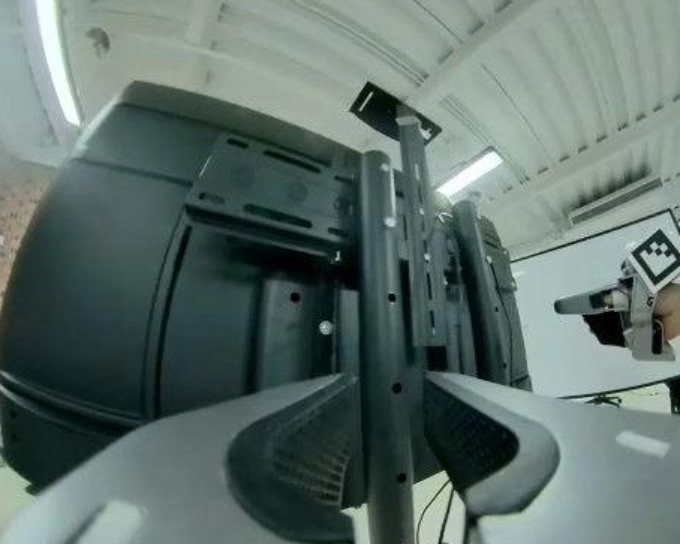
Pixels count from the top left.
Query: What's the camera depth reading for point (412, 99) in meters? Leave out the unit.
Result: 1.32
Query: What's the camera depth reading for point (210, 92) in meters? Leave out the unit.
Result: 1.41
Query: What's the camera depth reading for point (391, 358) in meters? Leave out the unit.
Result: 0.21
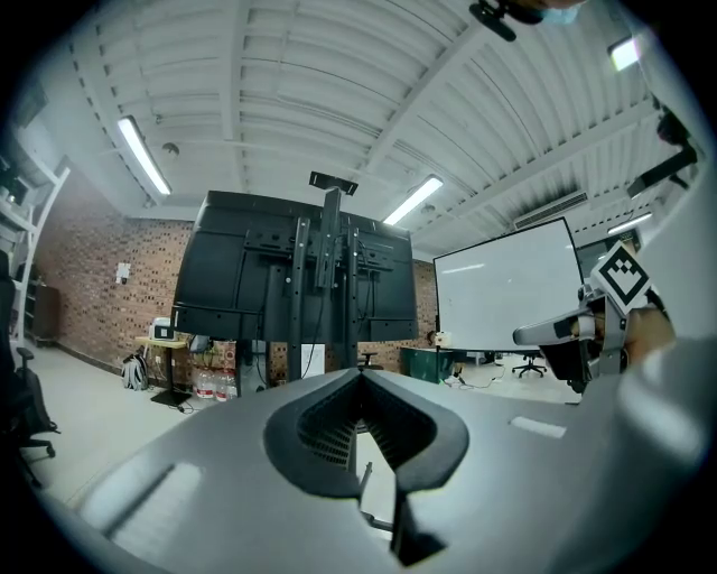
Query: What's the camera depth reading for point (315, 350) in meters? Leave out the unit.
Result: 2.00
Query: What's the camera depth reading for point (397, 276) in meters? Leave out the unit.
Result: 0.91
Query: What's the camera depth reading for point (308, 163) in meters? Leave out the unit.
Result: 1.75
